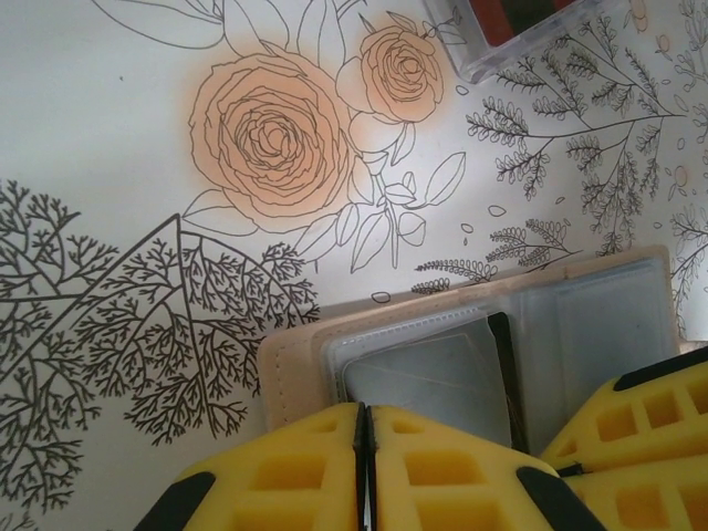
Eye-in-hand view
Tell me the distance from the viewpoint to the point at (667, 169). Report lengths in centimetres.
17
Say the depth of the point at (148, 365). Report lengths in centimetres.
9
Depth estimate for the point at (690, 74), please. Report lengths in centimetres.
18
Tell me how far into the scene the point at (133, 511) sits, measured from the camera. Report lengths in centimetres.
8
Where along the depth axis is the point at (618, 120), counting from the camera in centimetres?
16
